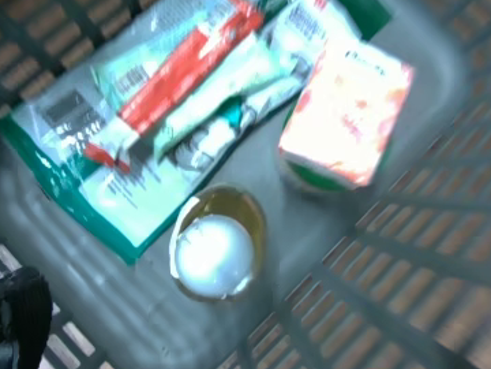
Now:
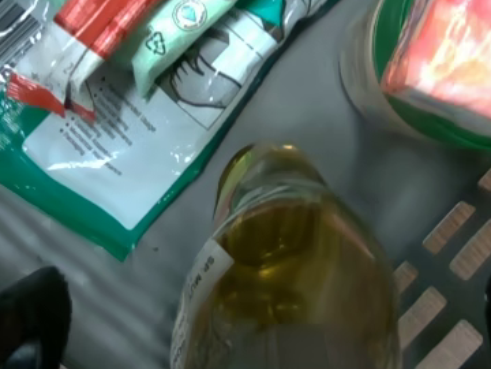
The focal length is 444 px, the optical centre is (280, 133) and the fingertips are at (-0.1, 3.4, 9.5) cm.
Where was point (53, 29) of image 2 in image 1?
[115, 118]
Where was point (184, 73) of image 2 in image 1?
[182, 150]
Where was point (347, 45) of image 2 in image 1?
[276, 140]
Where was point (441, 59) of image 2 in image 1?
[295, 138]
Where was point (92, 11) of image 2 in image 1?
[137, 111]
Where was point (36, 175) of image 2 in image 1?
[84, 206]
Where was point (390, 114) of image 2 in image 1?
[293, 173]
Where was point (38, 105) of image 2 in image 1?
[98, 160]
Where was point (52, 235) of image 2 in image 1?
[85, 248]
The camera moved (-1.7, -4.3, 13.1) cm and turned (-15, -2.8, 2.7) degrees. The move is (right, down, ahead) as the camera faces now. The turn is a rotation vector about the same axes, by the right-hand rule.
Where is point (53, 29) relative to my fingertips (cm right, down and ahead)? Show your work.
In image 1: (115, 118)
Lens distortion: small
Without the rotation = (115, 118) rotated by (15, 2.8, -2.7) degrees = (130, 7)
Shift in x = 130 - 53 = 77 px
Pixels from centre = 130 - 280 = -150 px
Depth = (focal length * move right - pixels from centre * move ahead) / shift = (444 * (-1.7) - (-150) * 13.1) / 77 = (-754.8 - (-1965)) / 77 = 1210.2 / 77 = 15.7 cm
Right of the camera = (x - centre x) * depth / focal length = (53 - 280) * 15.7 / 444 = -8.0 cm
Down from the camera = (y - centre y) * depth / focal length = (29 - 133) * 15.7 / 444 = -3.7 cm
From the fingertips = (right, down, depth) - fingertips = (-8.0, -3.7, 15.7) - (-0.1, 3.4, 9.5) = (-7.9, -7.1, 6.2) cm
Would the fingertips close on that exact spot? no
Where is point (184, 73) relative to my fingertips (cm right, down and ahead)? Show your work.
In image 1: (182, 150)
Lens distortion: small
Without the rotation = (182, 150) rotated by (15, 2.8, -2.7) degrees = (201, 37)
Shift in y = 37 - 73 = -36 px
Pixels from centre = 37 - 133 = -96 px
Depth = (focal length * move down - pixels from centre * move ahead) / shift = (444 * (-4.3) - (-96) * 13.1) / (-36) = (-1909.2 - (-1257.6)) / (-36) = -651.6 / (-36) = 18.1 cm
Right of the camera = (x - centre x) * depth / focal length = (184 - 280) * 18.1 / 444 = -3.9 cm
Down from the camera = (y - centre y) * depth / focal length = (73 - 133) * 18.1 / 444 = -2.4 cm
From the fingertips = (right, down, depth) - fingertips = (-3.9, -2.4, 18.1) - (-0.1, 3.4, 9.5) = (-3.8, -5.8, 8.6) cm
Would the fingertips close on that exact spot? no
